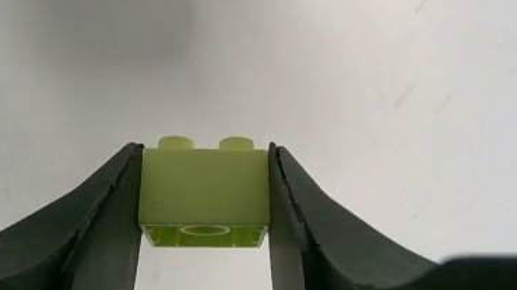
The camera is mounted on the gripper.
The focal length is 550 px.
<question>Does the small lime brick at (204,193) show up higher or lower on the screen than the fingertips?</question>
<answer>Lower</answer>
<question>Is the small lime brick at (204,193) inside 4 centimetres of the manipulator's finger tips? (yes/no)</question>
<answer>Yes</answer>
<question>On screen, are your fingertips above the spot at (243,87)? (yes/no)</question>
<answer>No</answer>
